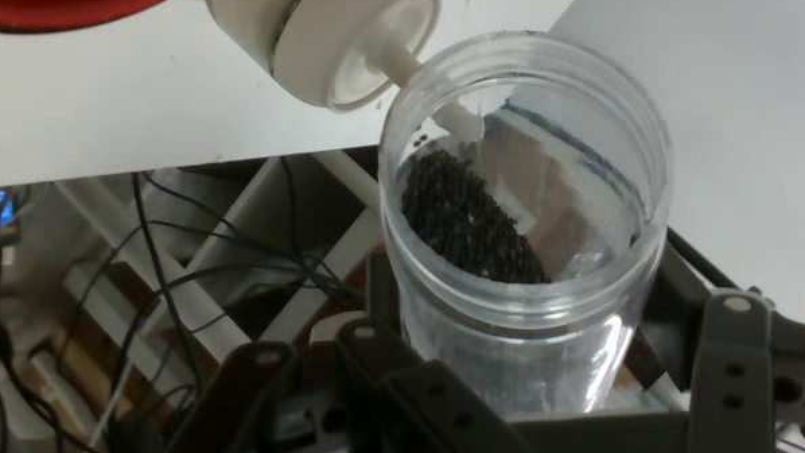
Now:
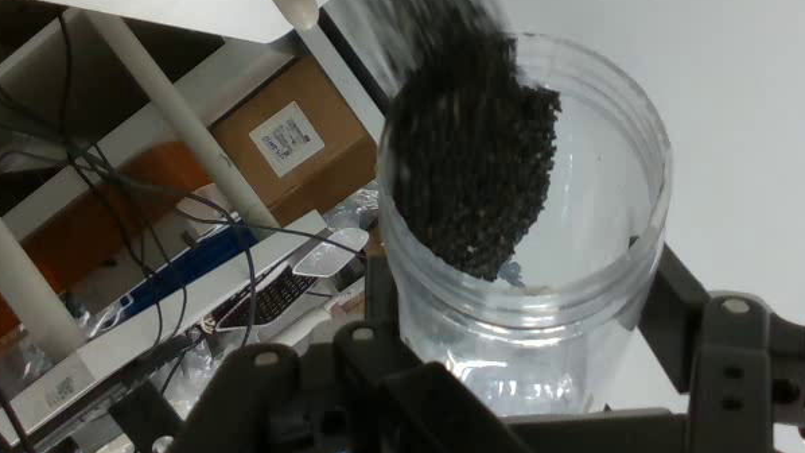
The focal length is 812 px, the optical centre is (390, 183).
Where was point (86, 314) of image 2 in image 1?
hidden
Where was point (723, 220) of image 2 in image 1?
out of view
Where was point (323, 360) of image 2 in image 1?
on the gripper
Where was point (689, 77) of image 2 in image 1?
out of view
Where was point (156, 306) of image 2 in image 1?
hidden
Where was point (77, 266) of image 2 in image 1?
hidden
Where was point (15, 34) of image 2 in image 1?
[240, 175]
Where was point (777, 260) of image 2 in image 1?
out of view
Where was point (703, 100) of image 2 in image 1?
out of view
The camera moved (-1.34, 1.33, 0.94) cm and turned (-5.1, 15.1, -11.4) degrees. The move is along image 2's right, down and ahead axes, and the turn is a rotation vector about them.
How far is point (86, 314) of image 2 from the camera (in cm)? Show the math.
Same point in image 1: hidden, so can't triangulate
Depth by eye ≈ 132.8 cm
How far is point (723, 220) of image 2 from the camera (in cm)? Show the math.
Same point in image 1: out of view, so can't triangulate
Depth by eye ≈ 111.0 cm
